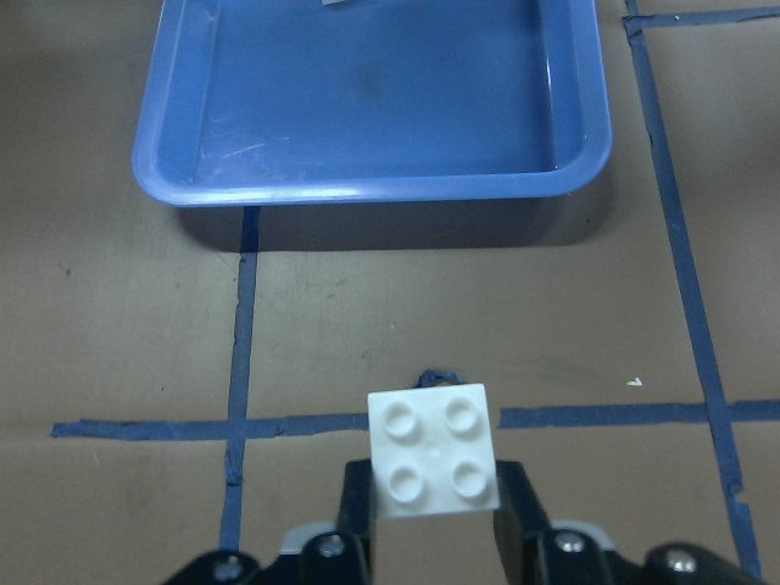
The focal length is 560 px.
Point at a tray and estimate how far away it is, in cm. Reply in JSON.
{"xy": [366, 99], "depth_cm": 35.6}
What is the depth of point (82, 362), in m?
0.315
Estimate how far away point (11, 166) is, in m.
0.368
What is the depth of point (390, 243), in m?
0.320
